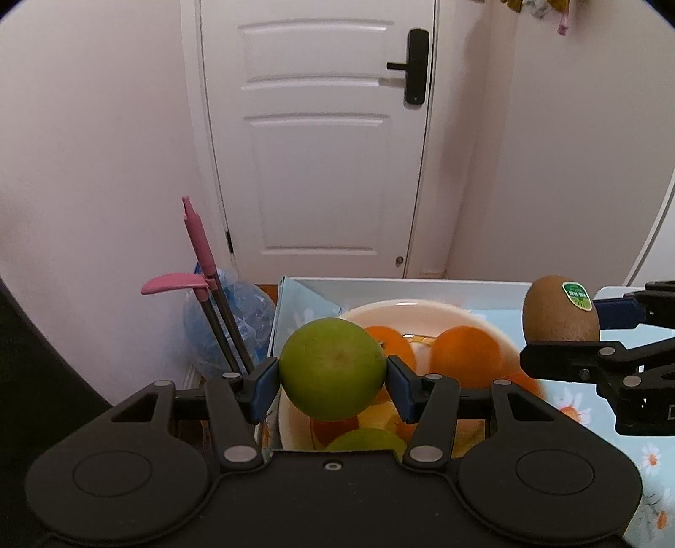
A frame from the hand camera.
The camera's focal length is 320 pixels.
To crop this photo so the green apple is cut out but the kiwi stays in, which side should be trimmed: left or right?
A. left
B. right
=> A
If you extend the line from the kiwi through the green apple beyond the green apple, does it keep heading left or right horizontally?
A. left
B. right
=> A
